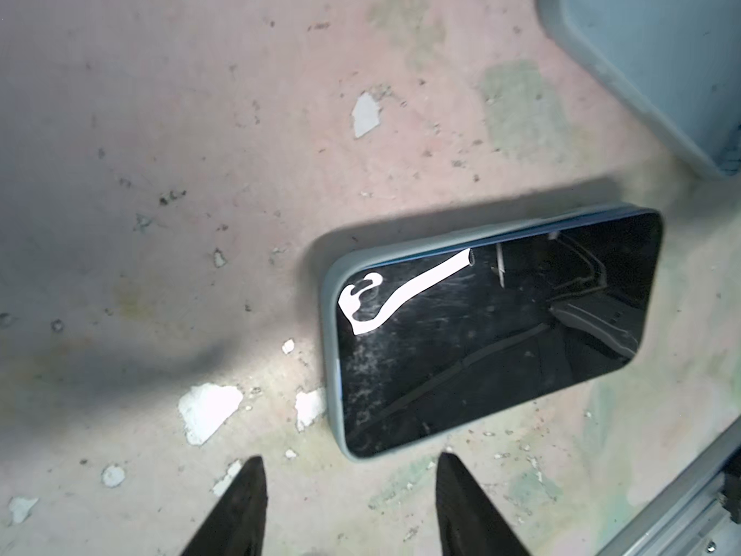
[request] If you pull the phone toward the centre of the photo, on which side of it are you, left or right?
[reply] left
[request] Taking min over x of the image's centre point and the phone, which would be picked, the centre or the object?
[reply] the centre
